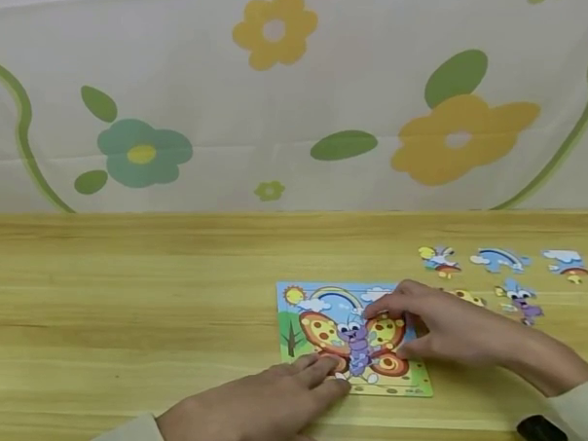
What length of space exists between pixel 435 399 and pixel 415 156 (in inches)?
12.32

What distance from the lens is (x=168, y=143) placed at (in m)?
0.551

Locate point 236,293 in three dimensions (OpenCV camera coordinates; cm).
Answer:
(-7.0, 10.0, 55.3)

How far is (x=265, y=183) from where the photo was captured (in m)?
0.622

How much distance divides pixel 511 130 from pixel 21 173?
616mm

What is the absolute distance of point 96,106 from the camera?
48.9 centimetres

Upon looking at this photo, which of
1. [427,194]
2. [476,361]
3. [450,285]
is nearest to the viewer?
[476,361]

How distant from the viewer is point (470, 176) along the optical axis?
65.7cm

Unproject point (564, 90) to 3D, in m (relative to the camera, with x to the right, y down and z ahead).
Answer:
(0.274, -0.150, 0.560)

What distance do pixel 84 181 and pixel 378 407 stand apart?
1.536 ft

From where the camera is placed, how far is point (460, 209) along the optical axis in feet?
2.326

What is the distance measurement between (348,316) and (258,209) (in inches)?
8.45

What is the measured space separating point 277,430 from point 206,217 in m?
0.360

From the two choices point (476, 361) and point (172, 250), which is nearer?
point (476, 361)

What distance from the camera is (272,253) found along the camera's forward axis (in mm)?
608

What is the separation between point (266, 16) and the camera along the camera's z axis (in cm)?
44.0

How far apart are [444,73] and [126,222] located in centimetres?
43.9

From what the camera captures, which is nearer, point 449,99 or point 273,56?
point 273,56

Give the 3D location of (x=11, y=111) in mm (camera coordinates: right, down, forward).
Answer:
(-328, -145, 478)

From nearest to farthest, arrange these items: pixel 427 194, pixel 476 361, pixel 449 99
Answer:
pixel 476 361 → pixel 449 99 → pixel 427 194

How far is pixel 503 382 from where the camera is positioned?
1.665 ft

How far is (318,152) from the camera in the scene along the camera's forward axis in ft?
1.938

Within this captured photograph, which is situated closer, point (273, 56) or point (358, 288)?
point (273, 56)
